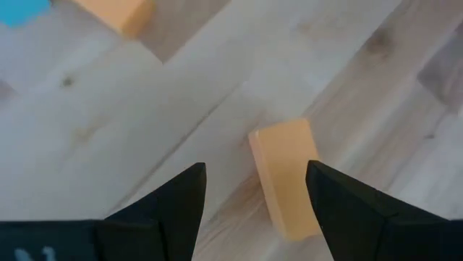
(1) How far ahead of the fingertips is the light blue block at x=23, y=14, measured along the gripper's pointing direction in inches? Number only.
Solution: 2.4
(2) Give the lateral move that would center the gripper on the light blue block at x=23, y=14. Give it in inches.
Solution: left 5.5
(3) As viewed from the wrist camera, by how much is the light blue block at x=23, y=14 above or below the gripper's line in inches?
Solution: up 2.9
